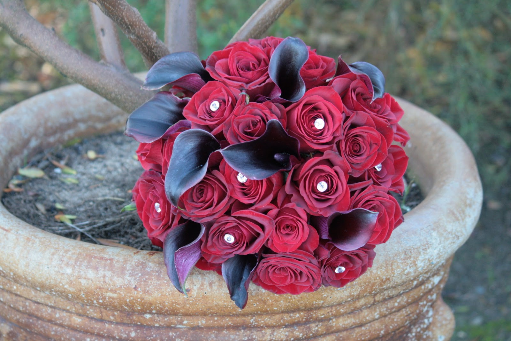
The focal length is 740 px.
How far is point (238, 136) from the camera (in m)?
0.629
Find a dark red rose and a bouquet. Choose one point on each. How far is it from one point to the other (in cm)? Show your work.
Dark red rose: at (155, 206), depth ≈ 66.6 cm
Bouquet: at (268, 166), depth ≈ 62.3 cm
Difference across the image ≈ 10.8 cm
Depth difference = 66.6 - 62.3 = 4.3 cm
Straight-line distance = √(difference across the image² + depth difference²) = √(10.8² + 4.3²) = 11.6 cm
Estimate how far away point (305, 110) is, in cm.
63.6
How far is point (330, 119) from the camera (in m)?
0.628
